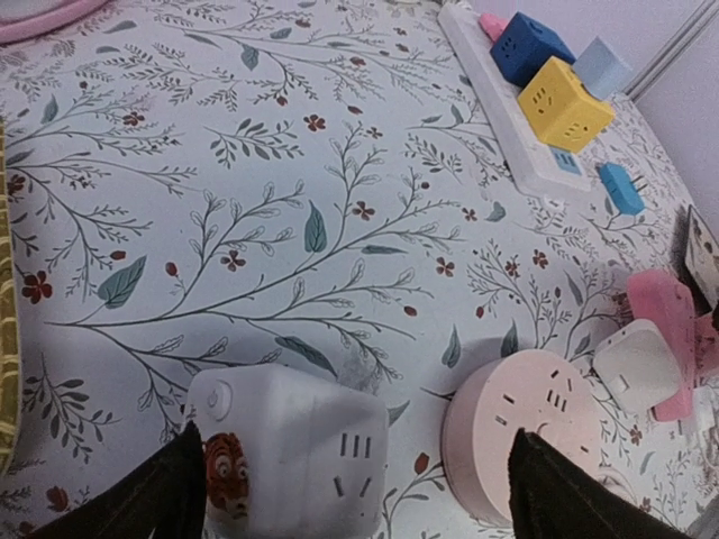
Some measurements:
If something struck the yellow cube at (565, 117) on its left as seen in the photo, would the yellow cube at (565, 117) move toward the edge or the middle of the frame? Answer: the edge
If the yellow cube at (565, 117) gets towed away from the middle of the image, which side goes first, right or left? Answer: right
